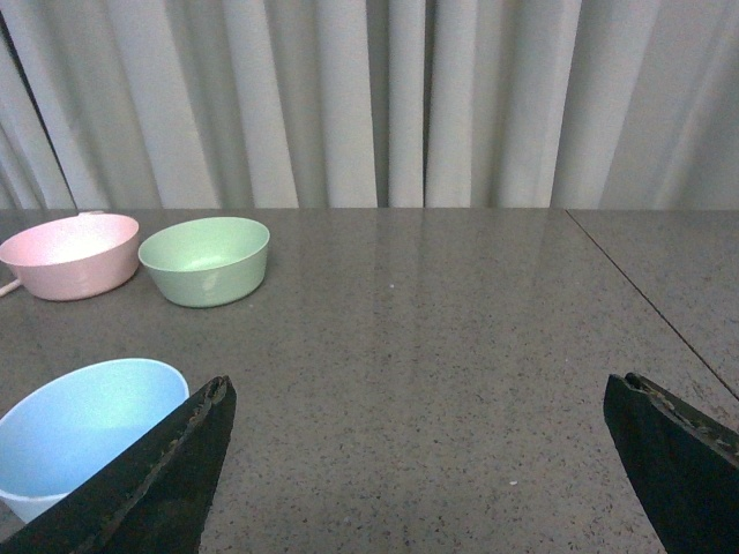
Operator: Is the blue cup more or less of a hazard to an arm working on the right side of the view than to one on the left?
Robot: Less
Operator: If a hand at the photo's centre retreats from the green bowl @ (193, 277), does it go left or right?
Robot: Right
